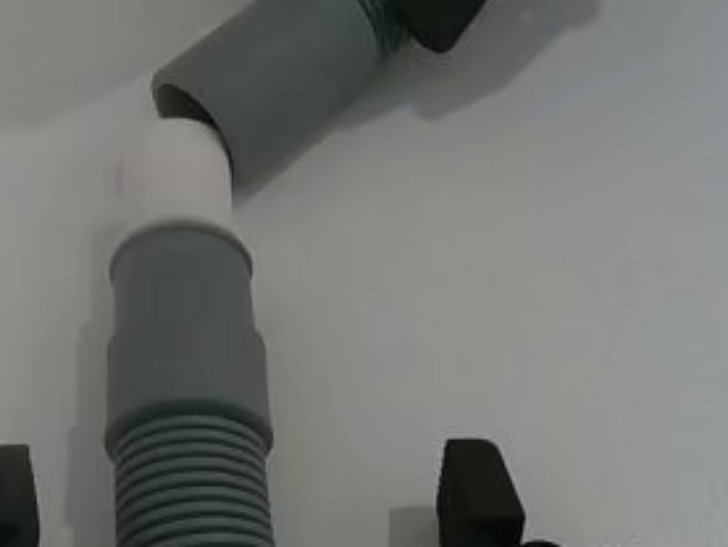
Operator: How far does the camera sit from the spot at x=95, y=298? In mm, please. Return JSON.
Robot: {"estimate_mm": 199}
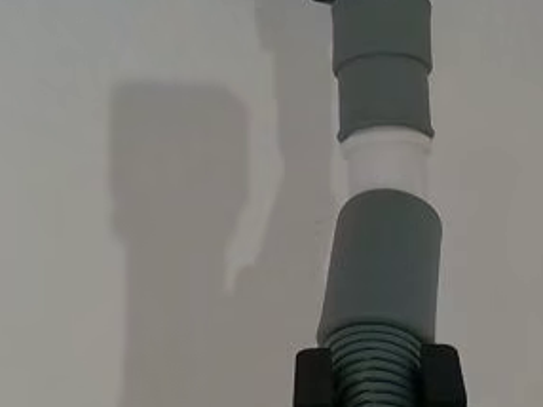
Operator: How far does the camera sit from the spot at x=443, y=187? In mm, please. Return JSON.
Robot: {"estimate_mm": 330}
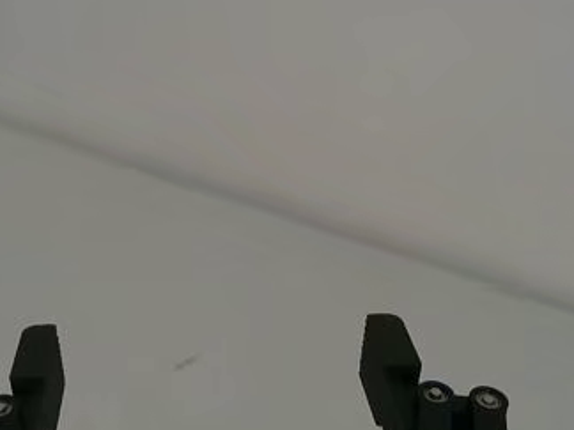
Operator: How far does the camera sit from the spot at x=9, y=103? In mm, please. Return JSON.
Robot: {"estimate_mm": 510}
